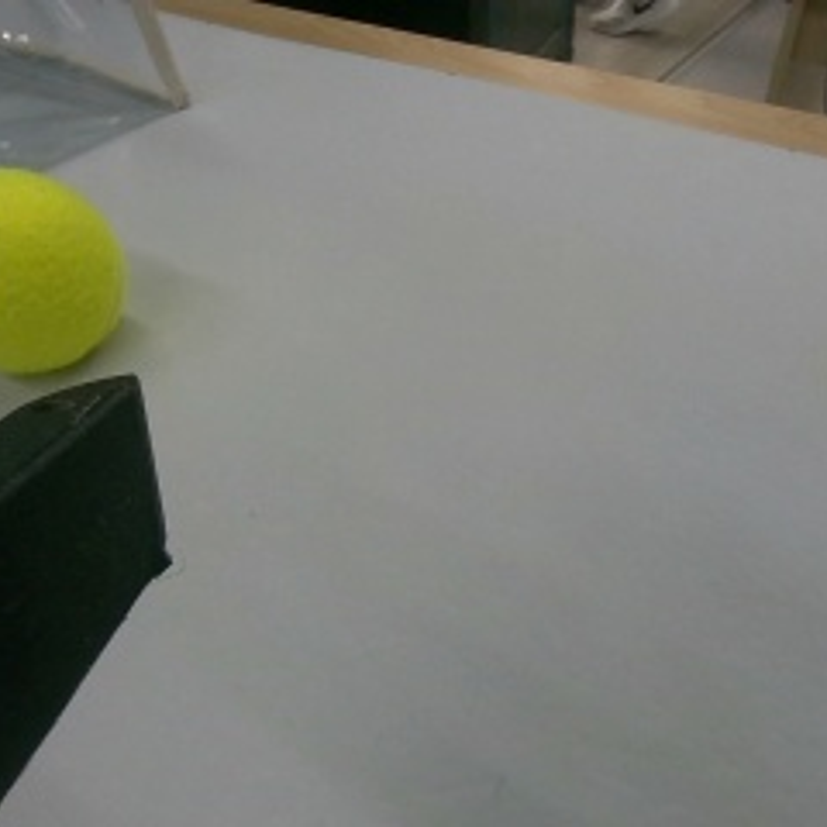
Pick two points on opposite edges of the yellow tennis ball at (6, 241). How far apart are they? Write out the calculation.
Actual size ≈ 6.3 cm
Endpoints: (6, 170), (6, 370)
Size in pixels = 370 - 170 = 200 px
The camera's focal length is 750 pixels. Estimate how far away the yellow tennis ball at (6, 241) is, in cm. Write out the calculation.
Distance = focal length × actual size / size in pixels = 750 × 6.3 / 200 = 23.6 cm
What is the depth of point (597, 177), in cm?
35.1
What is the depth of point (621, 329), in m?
0.271
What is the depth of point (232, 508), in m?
0.218
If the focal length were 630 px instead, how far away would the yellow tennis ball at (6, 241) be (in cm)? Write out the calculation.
Distance = focal length × actual size / size in pixels = 630 × 6.3 / 200 = 19.8 cm
